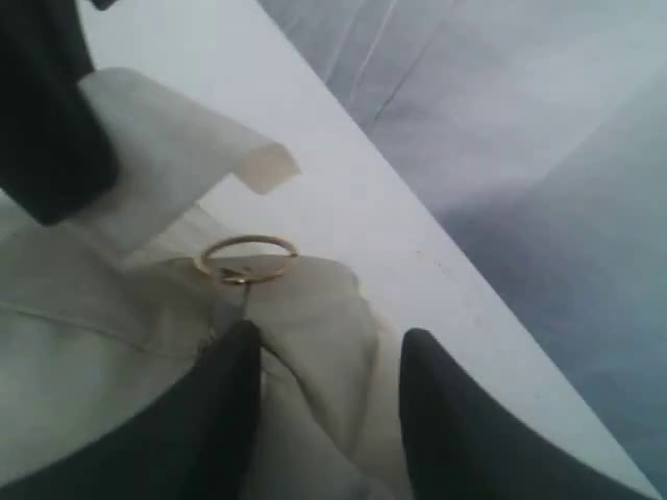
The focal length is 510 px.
[INFO] est. distance pixel [430, 58] to pixel [322, 209] (cm): 22
[INFO] est. distance pixel [509, 106] to pixel [501, 219] (cm): 11
[INFO] est. distance pixel [423, 259] to pixel [206, 370] (cm): 35
[INFO] nearer to lens (pixel [474, 133] / pixel [423, 259]): pixel [423, 259]
[INFO] closer to viewer pixel [206, 370] vs pixel [501, 219]: pixel [206, 370]
